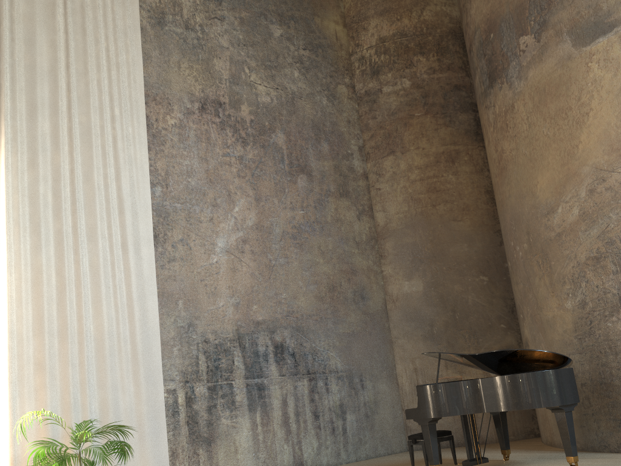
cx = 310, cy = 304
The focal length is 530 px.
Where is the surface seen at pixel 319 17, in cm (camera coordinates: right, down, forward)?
(17, -510, 948)

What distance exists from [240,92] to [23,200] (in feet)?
12.1

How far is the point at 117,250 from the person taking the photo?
628cm

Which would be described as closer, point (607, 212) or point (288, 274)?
point (607, 212)

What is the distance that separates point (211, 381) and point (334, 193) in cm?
379

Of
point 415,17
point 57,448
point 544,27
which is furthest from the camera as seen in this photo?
point 415,17

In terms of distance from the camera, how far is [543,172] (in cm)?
652

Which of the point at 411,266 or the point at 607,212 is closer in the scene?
the point at 607,212

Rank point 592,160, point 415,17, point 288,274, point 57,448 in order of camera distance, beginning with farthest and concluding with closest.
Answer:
1. point 415,17
2. point 288,274
3. point 592,160
4. point 57,448

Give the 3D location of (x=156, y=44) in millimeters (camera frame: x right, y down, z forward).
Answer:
(-2135, -3615, 7400)

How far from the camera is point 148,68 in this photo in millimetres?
7239

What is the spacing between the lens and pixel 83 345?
19.0 feet

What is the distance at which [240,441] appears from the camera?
6.81 meters

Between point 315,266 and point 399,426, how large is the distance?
2.85 metres

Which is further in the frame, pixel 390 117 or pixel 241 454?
pixel 390 117

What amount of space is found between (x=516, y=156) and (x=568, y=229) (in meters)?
1.37

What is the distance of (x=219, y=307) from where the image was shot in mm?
7061

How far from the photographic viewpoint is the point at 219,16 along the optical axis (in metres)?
8.15

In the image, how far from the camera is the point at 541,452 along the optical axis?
6496 mm

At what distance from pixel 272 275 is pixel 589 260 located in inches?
159

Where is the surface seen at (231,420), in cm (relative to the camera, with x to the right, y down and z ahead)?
(-101, 148, 681)

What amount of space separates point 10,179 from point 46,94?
46.2 inches

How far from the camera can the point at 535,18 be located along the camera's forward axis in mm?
6541
